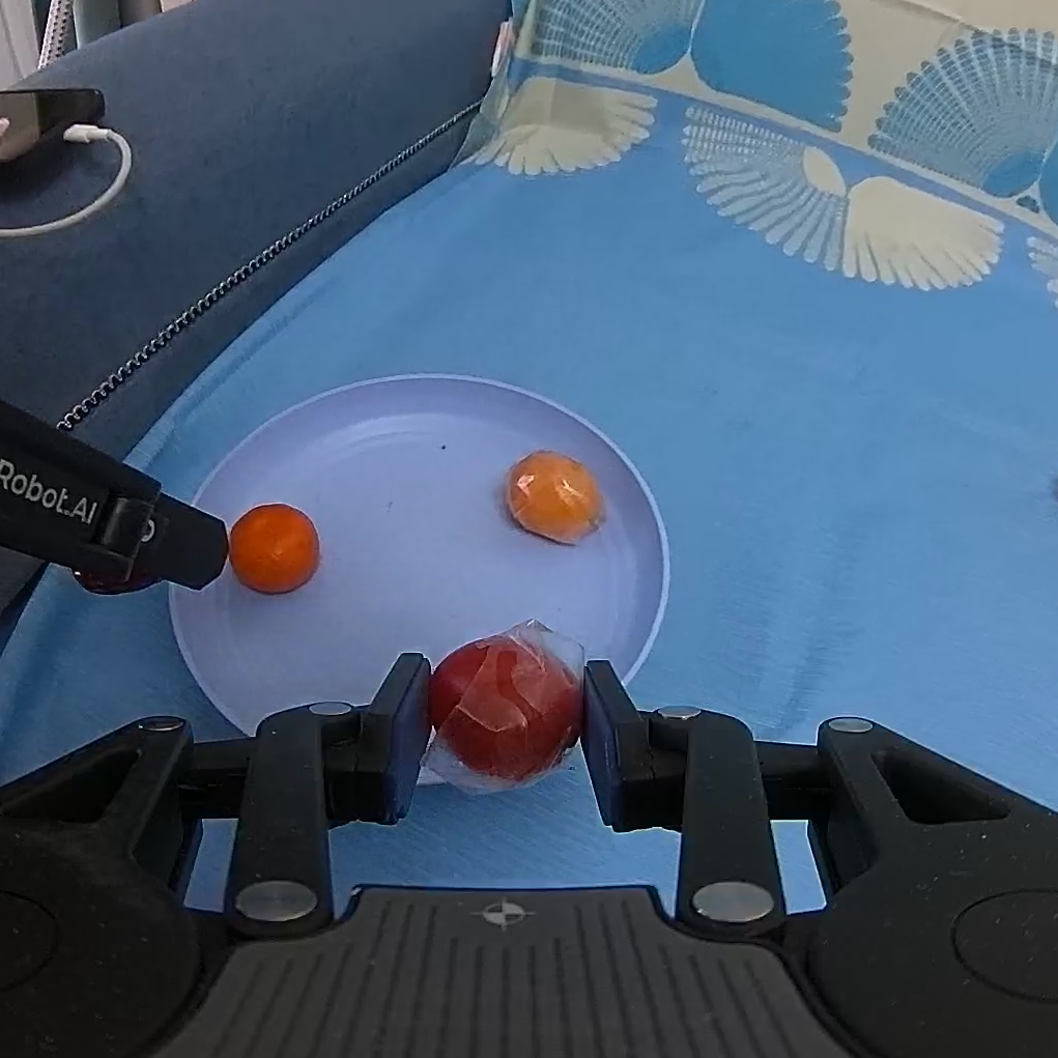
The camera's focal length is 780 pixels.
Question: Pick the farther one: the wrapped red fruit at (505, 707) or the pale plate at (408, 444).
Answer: The pale plate

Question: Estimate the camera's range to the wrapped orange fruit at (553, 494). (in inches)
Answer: 12.5 in

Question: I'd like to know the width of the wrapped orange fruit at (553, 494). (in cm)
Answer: 4.3 cm

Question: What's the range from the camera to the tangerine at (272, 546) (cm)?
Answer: 29.7 cm

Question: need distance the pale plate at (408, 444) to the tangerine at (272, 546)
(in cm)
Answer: 9.1 cm

